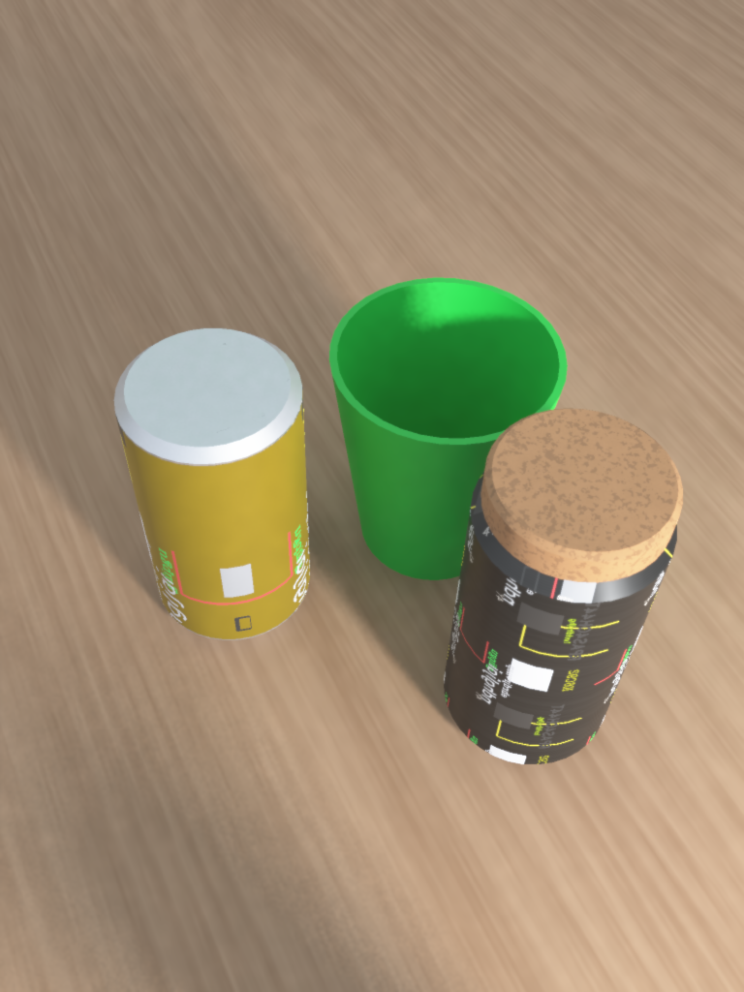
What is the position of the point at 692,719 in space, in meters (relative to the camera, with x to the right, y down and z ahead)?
(0.130, 0.090, 0.429)

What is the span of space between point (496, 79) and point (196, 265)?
0.900ft

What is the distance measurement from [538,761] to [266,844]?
0.107m

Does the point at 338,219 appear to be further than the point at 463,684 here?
Yes

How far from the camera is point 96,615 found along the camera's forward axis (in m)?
0.453

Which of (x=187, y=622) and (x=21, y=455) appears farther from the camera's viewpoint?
(x=21, y=455)

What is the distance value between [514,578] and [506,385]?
5.79 inches

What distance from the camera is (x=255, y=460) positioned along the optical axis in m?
0.360

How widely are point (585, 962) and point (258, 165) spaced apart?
0.491 metres

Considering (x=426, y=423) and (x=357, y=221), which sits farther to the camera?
(x=357, y=221)

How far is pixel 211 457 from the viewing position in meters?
0.353

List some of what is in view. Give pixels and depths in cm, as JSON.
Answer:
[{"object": "can", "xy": [219, 479], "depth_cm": 36.0}, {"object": "jar", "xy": [557, 579], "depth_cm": 31.9}]

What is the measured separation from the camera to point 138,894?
0.381 m

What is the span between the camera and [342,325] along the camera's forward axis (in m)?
0.414

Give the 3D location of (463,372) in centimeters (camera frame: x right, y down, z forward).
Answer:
(4.0, -5.4, 46.1)

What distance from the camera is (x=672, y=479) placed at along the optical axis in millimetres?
324

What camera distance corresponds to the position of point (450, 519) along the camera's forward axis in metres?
0.423

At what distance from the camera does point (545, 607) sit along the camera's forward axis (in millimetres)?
325
